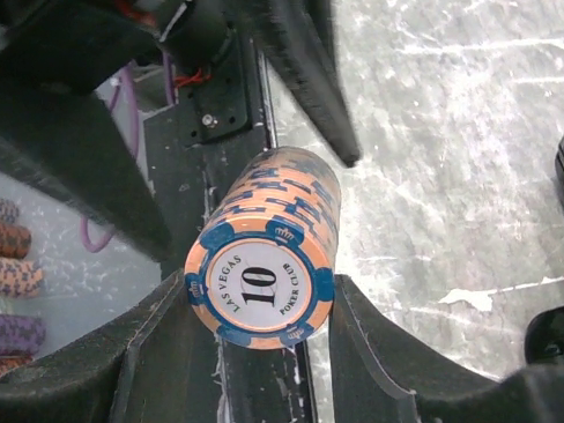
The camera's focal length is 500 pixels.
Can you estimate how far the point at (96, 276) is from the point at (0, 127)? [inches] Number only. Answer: 13.6
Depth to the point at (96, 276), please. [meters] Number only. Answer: 0.478
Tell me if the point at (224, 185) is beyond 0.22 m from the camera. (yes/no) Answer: Yes
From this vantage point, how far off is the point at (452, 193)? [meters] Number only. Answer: 0.358
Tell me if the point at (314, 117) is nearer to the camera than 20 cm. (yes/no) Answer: Yes
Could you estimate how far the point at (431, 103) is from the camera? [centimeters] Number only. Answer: 38.0
